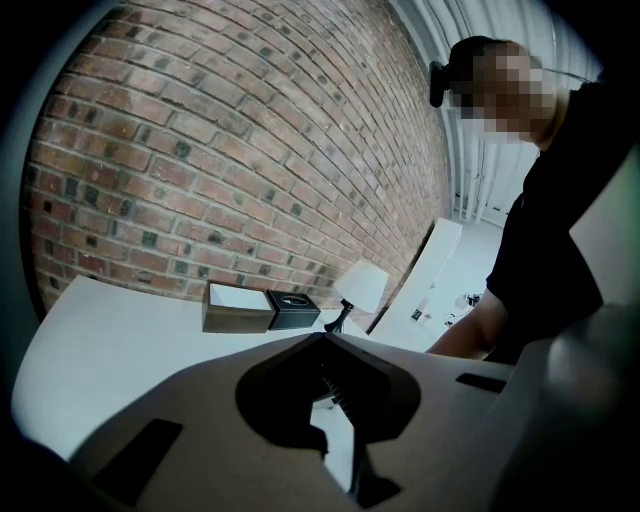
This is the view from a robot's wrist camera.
which farther the spot at pixel x=420, y=167 or the spot at pixel x=427, y=246: The spot at pixel x=427, y=246.
which farther the spot at pixel x=429, y=246 or the spot at pixel x=435, y=307: The spot at pixel x=435, y=307.
which farther the spot at pixel x=252, y=191 or the spot at pixel x=205, y=183: The spot at pixel x=252, y=191.
